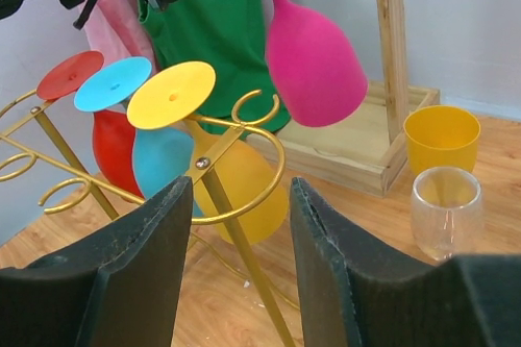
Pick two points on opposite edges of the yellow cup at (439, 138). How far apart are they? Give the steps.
True size ≈ 8.1 cm
Edge pixels: (407, 140), (479, 137)
Size in pixels = √((479 - 407)² + (140 - 137)²) = 72 px
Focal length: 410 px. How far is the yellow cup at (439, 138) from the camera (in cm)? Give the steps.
Distance from the camera = focal length · true size / size in pixels = 410 · 8.1 / 72 = 46.1 cm
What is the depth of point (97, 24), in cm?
65.8
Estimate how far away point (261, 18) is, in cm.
84.4
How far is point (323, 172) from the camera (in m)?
0.67
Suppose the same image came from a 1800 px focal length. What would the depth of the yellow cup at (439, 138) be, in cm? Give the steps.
Distance from the camera = focal length · true size / size in pixels = 1800 · 8.1 / 72 = 202.5 cm
